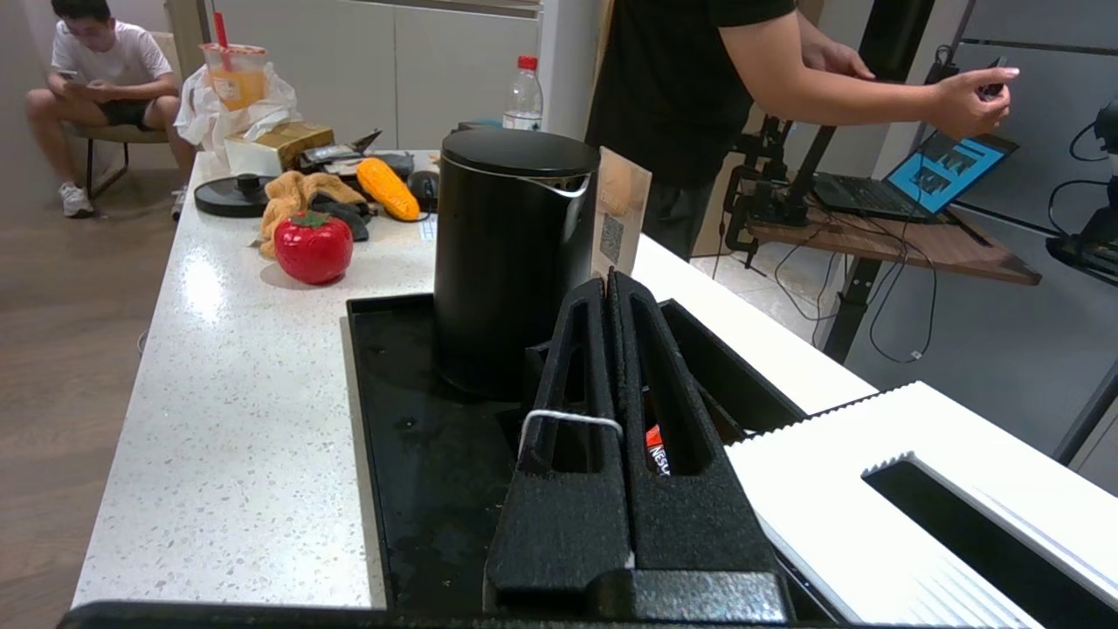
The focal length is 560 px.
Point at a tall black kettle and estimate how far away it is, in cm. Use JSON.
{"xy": [514, 180], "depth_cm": 36.6}
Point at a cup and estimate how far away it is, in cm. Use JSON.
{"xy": [234, 62], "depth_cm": 85.4}
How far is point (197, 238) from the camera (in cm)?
67.7
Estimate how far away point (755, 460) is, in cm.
18.9
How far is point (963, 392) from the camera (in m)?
1.311
